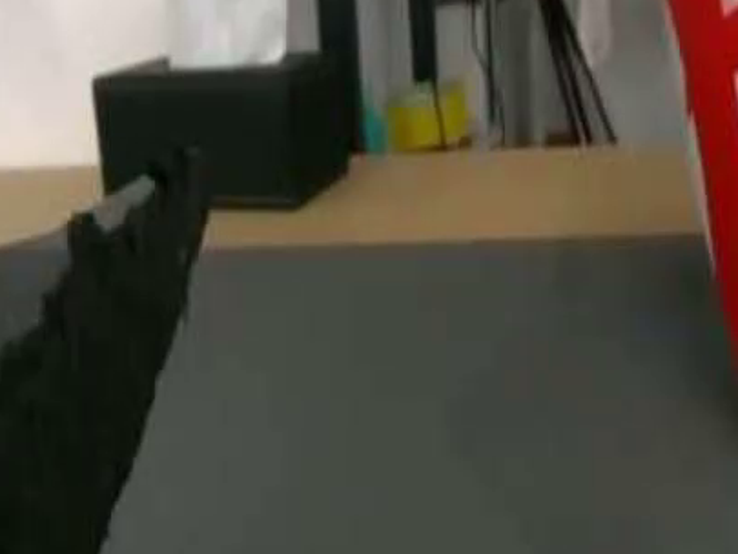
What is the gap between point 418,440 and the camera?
0.461 metres

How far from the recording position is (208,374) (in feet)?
1.825

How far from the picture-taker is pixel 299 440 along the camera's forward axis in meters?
0.478

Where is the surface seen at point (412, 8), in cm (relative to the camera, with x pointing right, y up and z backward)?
(8.1, 36.2, -156.8)

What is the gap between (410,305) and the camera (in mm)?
605

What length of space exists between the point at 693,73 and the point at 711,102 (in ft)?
0.064

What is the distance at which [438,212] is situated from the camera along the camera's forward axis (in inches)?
30.30

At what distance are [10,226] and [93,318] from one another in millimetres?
838

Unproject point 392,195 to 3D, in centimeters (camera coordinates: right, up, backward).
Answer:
(2.4, 5.8, -82.7)

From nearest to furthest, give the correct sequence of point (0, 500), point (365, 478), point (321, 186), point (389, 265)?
point (0, 500) < point (365, 478) < point (389, 265) < point (321, 186)

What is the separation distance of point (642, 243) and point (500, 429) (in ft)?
0.817

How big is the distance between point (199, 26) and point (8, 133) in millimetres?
322

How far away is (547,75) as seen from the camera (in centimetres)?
324.1

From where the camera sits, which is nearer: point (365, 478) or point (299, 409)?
point (365, 478)

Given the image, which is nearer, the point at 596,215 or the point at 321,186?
the point at 596,215

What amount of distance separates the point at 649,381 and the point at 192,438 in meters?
0.247

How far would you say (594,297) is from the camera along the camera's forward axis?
0.580m

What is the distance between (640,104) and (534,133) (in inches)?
16.02

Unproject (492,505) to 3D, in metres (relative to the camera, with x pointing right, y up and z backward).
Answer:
(0.057, -0.077, -0.406)

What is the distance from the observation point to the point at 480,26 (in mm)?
2114

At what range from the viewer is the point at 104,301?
0.101 metres

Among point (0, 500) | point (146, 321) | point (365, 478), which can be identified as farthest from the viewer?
point (365, 478)

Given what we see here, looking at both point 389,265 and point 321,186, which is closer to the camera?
point 389,265
